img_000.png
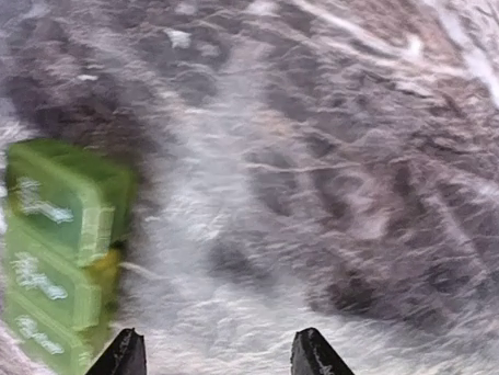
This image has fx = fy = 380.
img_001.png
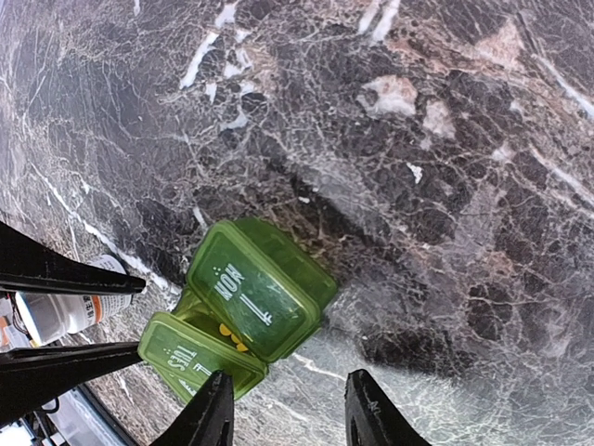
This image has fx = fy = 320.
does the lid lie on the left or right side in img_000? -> left
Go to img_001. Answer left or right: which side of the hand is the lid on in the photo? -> left
